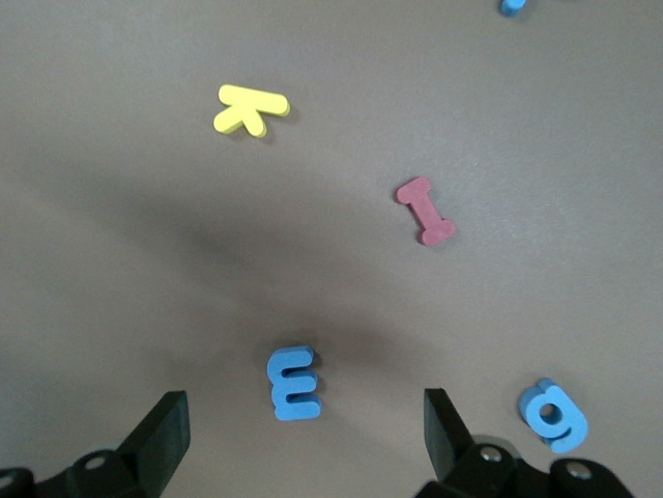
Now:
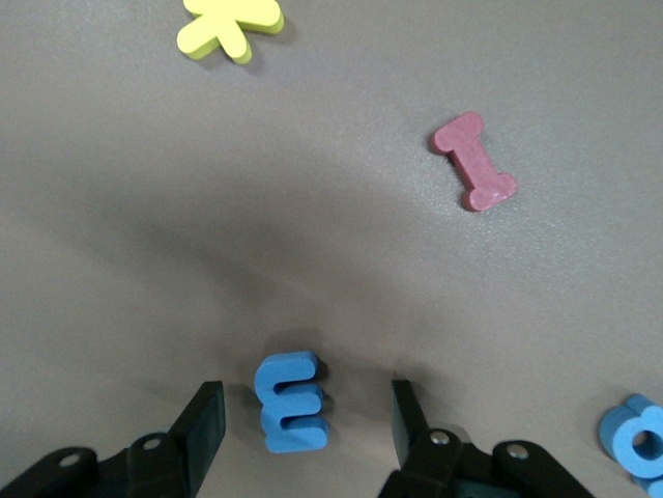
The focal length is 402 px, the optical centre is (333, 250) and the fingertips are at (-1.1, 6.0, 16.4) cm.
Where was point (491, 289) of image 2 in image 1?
[440, 301]
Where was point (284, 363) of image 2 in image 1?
[289, 354]
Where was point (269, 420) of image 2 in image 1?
[278, 396]
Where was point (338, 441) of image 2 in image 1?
[328, 412]
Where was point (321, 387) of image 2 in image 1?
[316, 372]
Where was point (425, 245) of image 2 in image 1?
[392, 268]
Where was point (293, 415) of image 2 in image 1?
[295, 393]
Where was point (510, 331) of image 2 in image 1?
[454, 331]
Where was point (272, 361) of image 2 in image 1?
[280, 353]
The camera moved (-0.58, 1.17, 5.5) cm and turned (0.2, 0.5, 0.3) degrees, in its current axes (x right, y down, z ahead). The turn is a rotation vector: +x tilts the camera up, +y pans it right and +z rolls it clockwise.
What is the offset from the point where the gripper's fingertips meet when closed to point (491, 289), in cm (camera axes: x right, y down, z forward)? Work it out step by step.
Same point in image 1: (440, 301)
Lens distortion: small
With the camera's turn undone = (440, 301) rotated by (-0.2, -0.5, -0.3) degrees = (437, 302)
Shift in x = 437 − 491 = -54 px
Pixels from centre = 437 − 333 = 104 px
Depth = (focal length × move right − pixels from centre × move ahead) ÷ shift = (402 × (-0.58) − 104 × 5.5) ÷ (-54) = (-233.16 − 572) ÷ (-54) = -805.16 ÷ (-54) = 14.9 cm
Right of the camera = (x − centre x) × depth ÷ focal length = (491 − 333) × 14.9 ÷ 402 = 5.9 cm
Down from the camera = (y − centre y) × depth ÷ focal length = (289 − 250) × 14.9 ÷ 402 = 1.4 cm
From the fingertips = (right, down, depth) − fingertips = (5.9, 1.4, 14.9) − (-1.1, 6.0, 16.4) = (7.0, -4.6, -1.5) cm
Is that point where the fingertips would close? no
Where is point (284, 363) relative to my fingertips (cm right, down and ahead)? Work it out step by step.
Same point in image 1: (289, 354)
Lens distortion: small
With the camera's turn undone = (289, 354) rotated by (-0.2, -0.5, -0.3) degrees = (286, 356)
Shift in y = 356 − 363 = -7 px, too small to triangulate
Estimated depth ≈ 14.5 cm
Right of the camera = (x − centre x) × depth ÷ focal length = (284 − 333) × 14.5 ÷ 402 = -1.8 cm
Down from the camera = (y − centre y) × depth ÷ focal length = (363 − 250) × 14.5 ÷ 402 = 4.1 cm
From the fingertips = (right, down, depth) − fingertips = (-1.8, 4.1, 14.5) − (-1.1, 6.0, 16.4) = (-0.7, -1.9, -1.9) cm
Is that point where the fingertips would close? no
